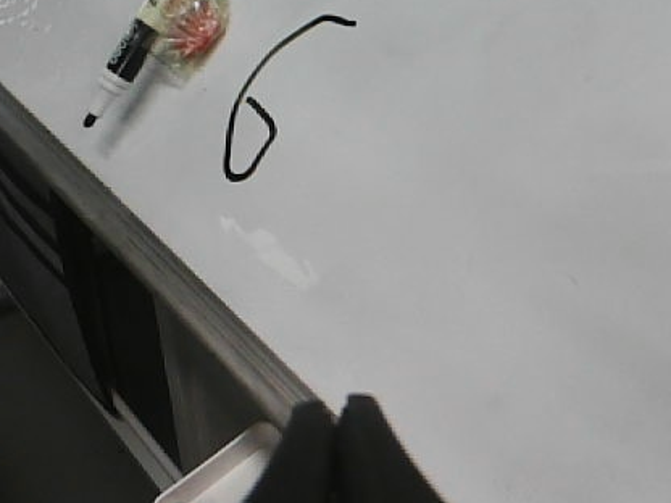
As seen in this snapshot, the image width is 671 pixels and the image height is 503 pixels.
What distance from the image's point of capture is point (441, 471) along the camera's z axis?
279mm

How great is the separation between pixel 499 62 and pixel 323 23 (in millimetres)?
89

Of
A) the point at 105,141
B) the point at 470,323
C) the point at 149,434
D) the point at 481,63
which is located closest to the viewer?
the point at 470,323

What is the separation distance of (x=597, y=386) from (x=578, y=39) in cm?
12.6

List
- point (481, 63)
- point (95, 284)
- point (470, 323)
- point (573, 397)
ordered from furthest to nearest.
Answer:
1. point (95, 284)
2. point (481, 63)
3. point (470, 323)
4. point (573, 397)

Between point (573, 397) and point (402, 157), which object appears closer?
point (573, 397)

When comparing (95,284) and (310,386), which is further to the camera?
(95,284)

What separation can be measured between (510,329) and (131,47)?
8.87 inches

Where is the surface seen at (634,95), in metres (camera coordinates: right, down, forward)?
(0.104, -0.054, 0.274)

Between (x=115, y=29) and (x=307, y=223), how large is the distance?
17.6 centimetres

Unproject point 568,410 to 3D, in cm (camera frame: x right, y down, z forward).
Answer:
(7.7, 5.3, 26.2)

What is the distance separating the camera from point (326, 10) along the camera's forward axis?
353 millimetres

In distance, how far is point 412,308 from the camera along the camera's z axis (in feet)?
0.981

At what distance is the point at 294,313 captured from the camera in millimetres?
325

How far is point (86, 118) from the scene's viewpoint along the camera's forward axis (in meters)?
0.413

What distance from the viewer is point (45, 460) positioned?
124.8 centimetres

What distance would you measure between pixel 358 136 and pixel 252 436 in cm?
22.1

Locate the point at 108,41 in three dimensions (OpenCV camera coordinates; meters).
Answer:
(-0.121, -0.113, 0.424)

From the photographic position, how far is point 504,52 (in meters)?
0.303

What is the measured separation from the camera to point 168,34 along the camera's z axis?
37.9cm

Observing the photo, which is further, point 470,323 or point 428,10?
point 428,10

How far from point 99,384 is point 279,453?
702 millimetres

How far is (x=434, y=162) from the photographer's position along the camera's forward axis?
30.7 centimetres
